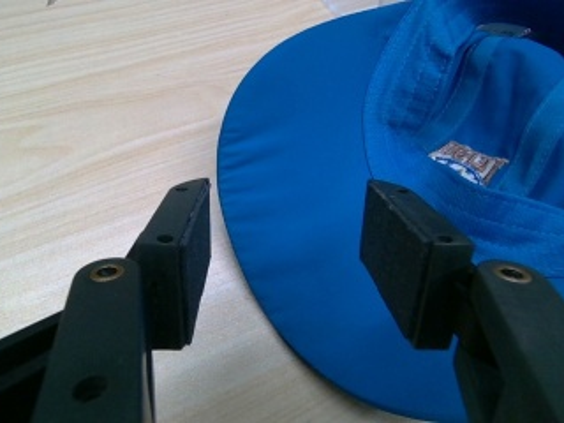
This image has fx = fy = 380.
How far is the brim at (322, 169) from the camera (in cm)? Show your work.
Actual size ≈ 14.2 cm
Edges: (304, 33), (354, 396)
Size in pixels = sqrt((354 - 304)^2 + (396 - 33)^2) = 366 px
Depth = focal length * actual size / size in pixels = 380 * 14.2 / 366 = 14.7 cm
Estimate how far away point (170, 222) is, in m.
0.086
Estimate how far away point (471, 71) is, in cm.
18.5
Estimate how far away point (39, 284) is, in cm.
14.7
